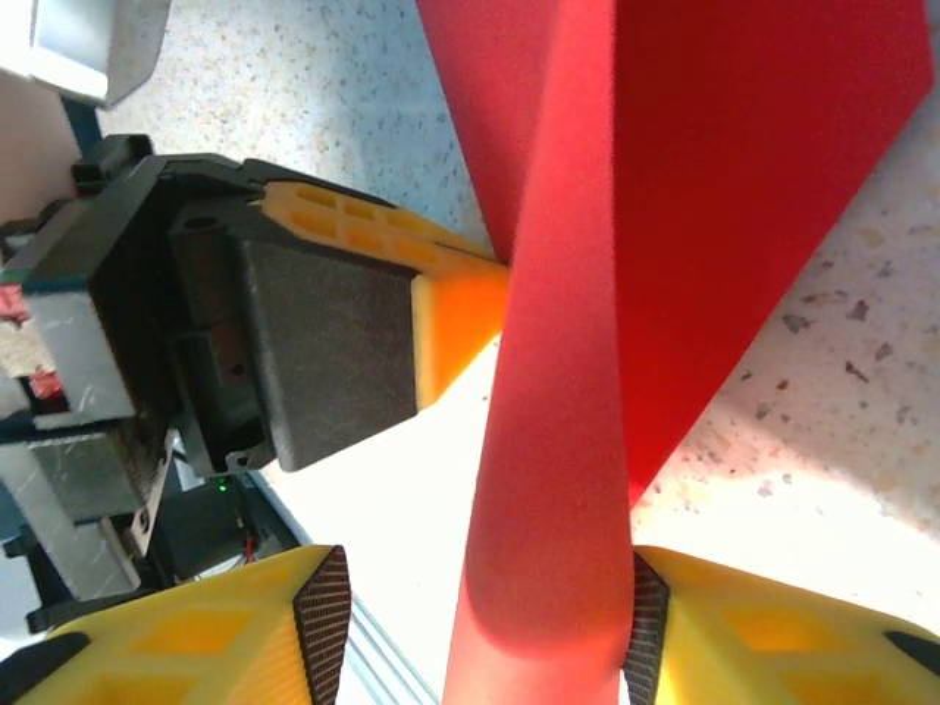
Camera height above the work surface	10 cm
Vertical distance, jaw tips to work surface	6 cm
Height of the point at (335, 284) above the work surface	5 cm
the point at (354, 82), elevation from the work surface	0 cm
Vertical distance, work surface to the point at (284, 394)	6 cm
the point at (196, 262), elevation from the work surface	7 cm
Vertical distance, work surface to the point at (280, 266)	6 cm
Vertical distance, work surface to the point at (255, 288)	7 cm
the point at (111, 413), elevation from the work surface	9 cm
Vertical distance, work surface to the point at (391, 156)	0 cm
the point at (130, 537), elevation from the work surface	10 cm
